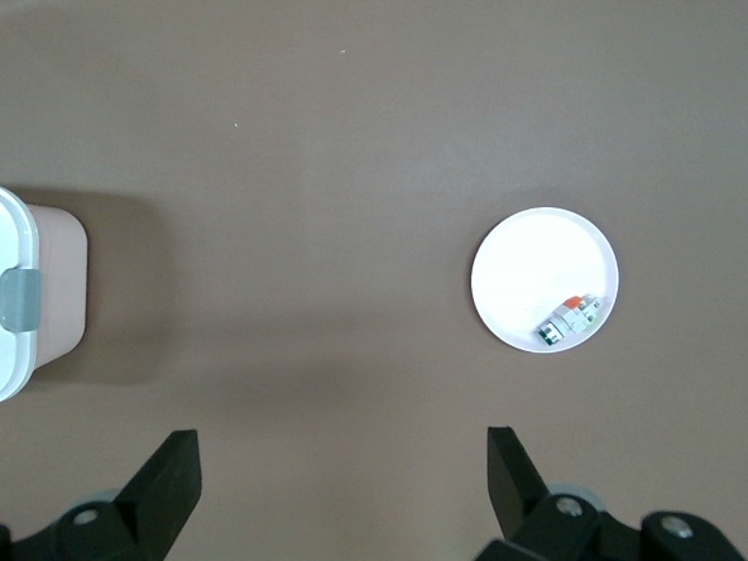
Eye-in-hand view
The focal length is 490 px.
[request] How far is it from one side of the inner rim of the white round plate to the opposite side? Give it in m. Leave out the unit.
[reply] 0.174
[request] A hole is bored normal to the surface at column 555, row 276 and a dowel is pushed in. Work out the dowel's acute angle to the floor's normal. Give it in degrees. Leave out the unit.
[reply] 3
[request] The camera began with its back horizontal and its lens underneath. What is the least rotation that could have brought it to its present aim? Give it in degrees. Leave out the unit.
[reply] 6
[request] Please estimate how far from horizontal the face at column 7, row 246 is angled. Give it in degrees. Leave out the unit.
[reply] 2
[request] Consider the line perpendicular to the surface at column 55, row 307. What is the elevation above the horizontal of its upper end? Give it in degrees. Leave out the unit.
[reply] 11
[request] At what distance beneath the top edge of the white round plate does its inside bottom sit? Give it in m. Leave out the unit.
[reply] 0.014
